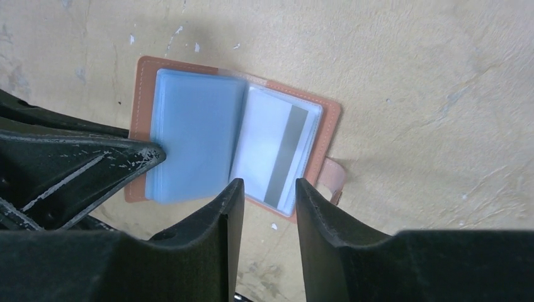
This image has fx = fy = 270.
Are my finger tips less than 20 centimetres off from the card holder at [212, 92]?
Yes
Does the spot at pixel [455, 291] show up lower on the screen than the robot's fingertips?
Yes
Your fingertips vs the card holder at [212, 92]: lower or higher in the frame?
Lower
